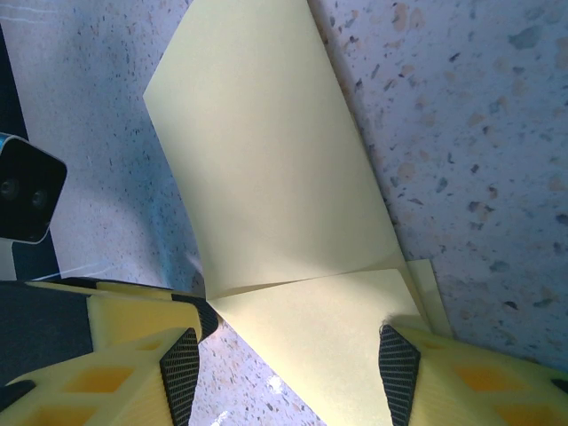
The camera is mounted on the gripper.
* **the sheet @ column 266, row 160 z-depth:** 5 inches
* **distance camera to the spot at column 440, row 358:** 3 inches
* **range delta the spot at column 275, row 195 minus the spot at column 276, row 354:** -1 inch
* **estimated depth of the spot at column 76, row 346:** 4 inches
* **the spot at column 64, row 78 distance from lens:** 12 inches
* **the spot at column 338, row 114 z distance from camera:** 4 inches
